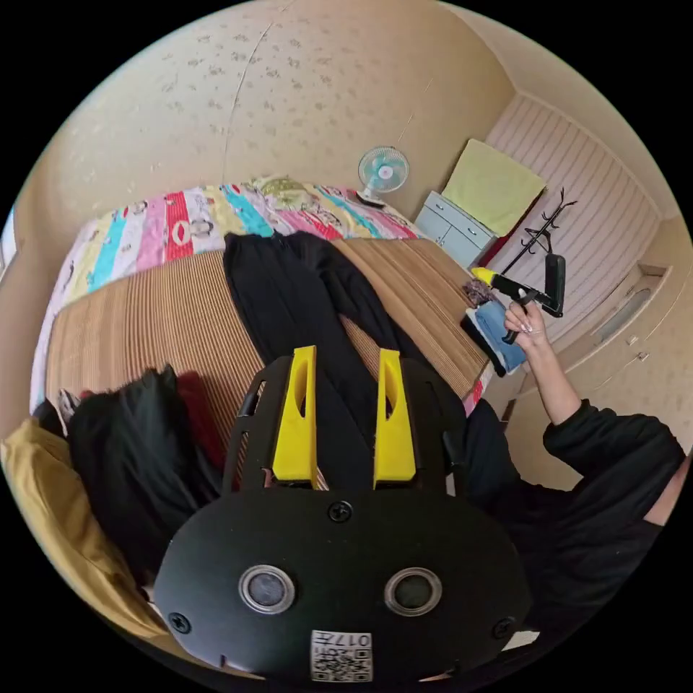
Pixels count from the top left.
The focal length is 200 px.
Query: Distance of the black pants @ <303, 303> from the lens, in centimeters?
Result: 60.2 cm.
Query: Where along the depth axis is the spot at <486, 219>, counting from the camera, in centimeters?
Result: 173.9 cm.
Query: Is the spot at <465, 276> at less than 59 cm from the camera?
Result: No.
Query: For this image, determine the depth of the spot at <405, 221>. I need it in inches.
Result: 56.7 in.
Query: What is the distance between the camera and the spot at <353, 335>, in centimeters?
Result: 62.4 cm.
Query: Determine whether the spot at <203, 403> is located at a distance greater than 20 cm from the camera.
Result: Yes.
